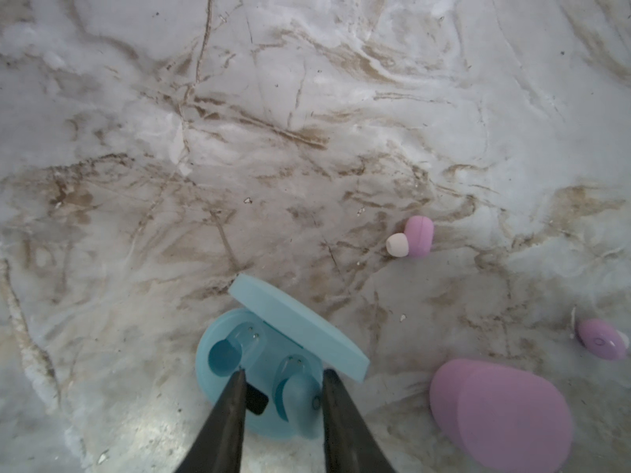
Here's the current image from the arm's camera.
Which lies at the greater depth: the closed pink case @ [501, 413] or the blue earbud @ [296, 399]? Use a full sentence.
In terms of distance to the camera, between the closed pink case @ [501, 413] and the blue earbud @ [296, 399] the larger belongs to the closed pink case.
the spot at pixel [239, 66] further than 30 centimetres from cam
no
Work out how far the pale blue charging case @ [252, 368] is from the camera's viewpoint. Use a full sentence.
In camera coordinates, the pale blue charging case @ [252, 368] has a depth of 11.2 centimetres.
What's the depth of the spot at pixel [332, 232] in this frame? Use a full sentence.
In camera coordinates, the spot at pixel [332, 232] has a depth of 15.0 centimetres.
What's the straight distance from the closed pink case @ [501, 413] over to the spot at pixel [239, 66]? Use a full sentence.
Measured in 3D, the distance from the closed pink case @ [501, 413] to the spot at pixel [239, 66] is 21.1 centimetres.
